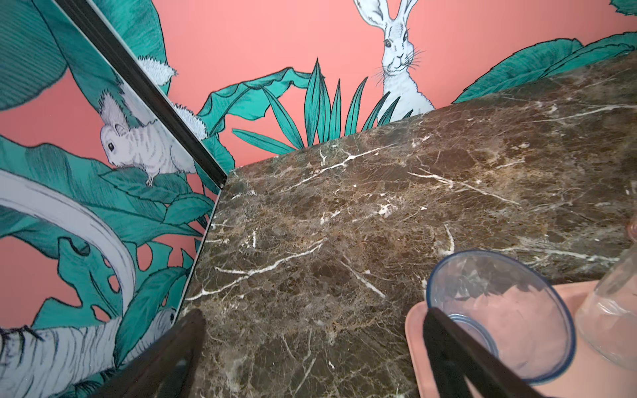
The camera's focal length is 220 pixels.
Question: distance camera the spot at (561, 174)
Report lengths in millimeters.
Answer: 341

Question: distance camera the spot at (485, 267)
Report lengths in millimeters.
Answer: 186

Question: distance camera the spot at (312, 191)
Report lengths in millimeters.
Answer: 496

